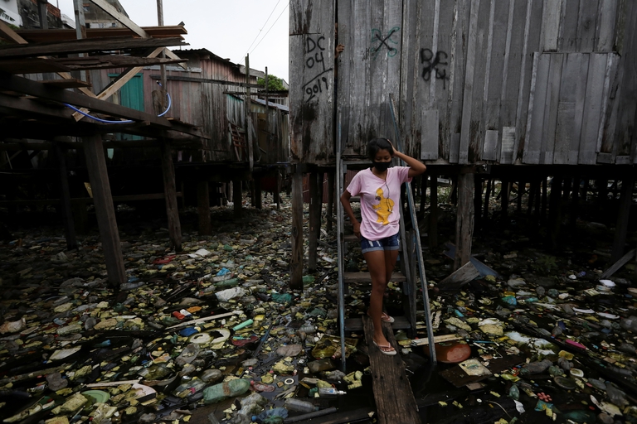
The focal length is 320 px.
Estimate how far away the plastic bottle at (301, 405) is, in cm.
261.3
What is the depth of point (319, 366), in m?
3.11
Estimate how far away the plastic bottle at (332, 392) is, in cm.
277.1
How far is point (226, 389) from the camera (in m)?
2.76
